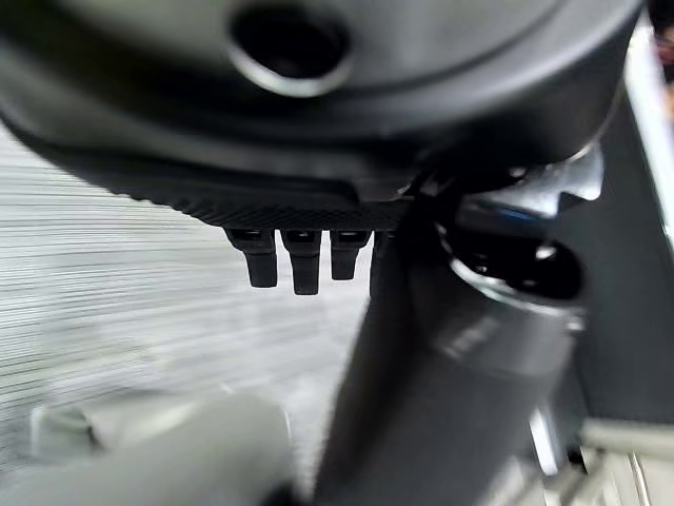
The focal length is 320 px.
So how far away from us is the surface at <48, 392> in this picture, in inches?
17.1
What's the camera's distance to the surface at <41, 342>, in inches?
17.3
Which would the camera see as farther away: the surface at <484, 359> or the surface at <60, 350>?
surface at <60, 350>
